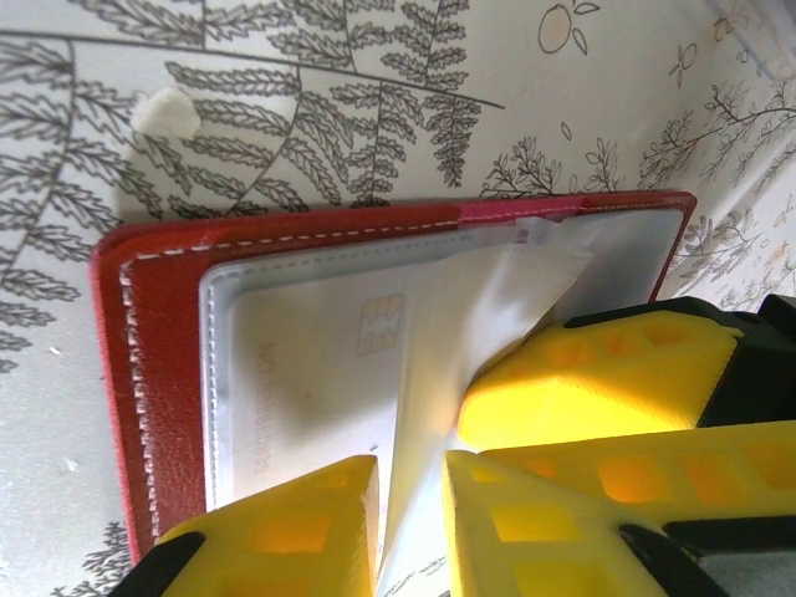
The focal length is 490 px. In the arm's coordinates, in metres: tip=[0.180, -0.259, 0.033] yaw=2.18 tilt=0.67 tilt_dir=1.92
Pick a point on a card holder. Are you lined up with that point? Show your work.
Card holder: pixel (157, 361)
Spot straight below the gripper: (369, 431)
Gap right in the picture ≈ -0.032 m
Gap up in the picture ≈ 0.036 m
Picture right, in the arm's axes = (cos(yaw), sin(yaw)) = (cos(2.18), sin(2.18)) = (-0.572, 0.820)
Picture up, in the arm's axes = (-sin(yaw), cos(yaw)) = (-0.820, -0.572)
Move = gap right * picture right + gap up * picture up = -0.032 * (-0.572, 0.820) + 0.036 * (-0.820, -0.572) = (-0.011, -0.047) m
New position = tip + move = (0.180, -0.259) + (-0.011, -0.047) = (0.169, -0.306) m
Distance to move = sqrt((-0.011)^2 + (-0.047)^2) = 0.048 m
Lined up (within 0.02 m)? 0.048 >= 0.02, so no
